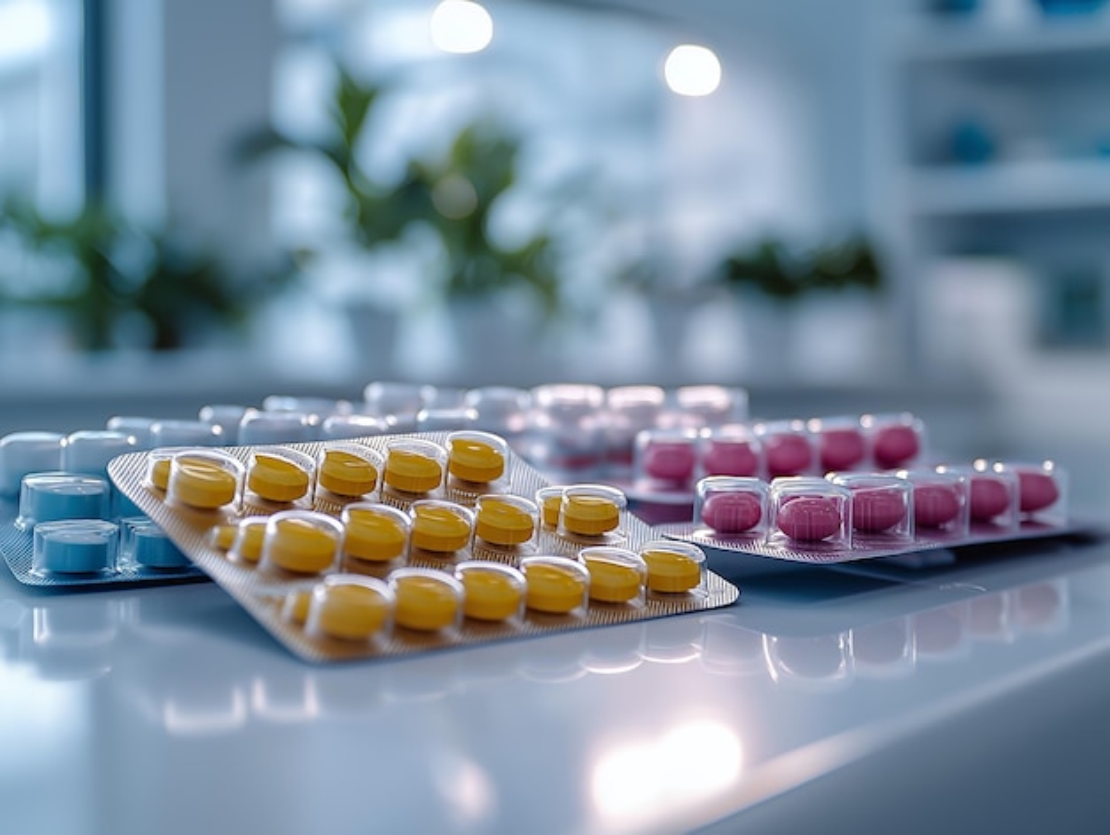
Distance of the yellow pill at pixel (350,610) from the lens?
approx. 250mm
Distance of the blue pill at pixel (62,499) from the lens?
approx. 297mm
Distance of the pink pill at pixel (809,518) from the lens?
approx. 297mm
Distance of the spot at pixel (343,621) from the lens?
approx. 249mm
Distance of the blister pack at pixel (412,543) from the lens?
approx. 276mm
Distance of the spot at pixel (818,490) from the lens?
approx. 300mm
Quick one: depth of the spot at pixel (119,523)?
approx. 297mm
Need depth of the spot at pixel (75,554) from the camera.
approx. 289mm
